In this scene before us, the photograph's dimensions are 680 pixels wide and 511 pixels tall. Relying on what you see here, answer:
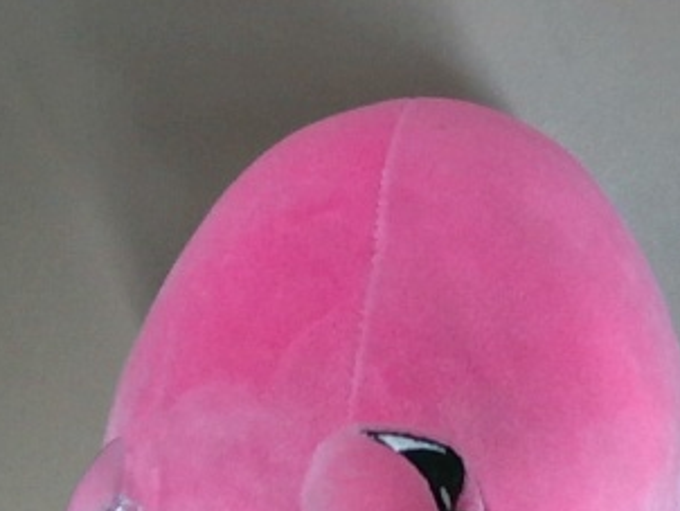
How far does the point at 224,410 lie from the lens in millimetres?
180

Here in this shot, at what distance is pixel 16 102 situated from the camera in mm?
353

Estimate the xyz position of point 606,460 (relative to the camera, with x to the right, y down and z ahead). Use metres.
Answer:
(0.057, 0.044, 0.181)

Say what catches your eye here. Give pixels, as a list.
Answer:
- black-lidded eye (428,464)

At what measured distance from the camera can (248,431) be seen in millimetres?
175

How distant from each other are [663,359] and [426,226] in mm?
66

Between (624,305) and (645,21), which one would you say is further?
(645,21)

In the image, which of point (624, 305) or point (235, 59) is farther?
point (235, 59)

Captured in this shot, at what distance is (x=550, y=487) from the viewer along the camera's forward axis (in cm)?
17.3

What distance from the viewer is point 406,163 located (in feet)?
0.667

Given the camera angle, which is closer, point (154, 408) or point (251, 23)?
point (154, 408)

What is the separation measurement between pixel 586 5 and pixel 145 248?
19.6 cm

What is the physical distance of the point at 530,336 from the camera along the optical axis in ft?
0.609

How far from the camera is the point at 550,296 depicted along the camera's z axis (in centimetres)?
19.2

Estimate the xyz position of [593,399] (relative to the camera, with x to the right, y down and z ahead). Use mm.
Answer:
(55, 31, 184)

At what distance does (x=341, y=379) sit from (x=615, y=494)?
0.065 m

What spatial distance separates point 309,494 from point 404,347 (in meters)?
0.044

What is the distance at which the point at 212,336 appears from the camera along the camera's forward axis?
7.53 inches
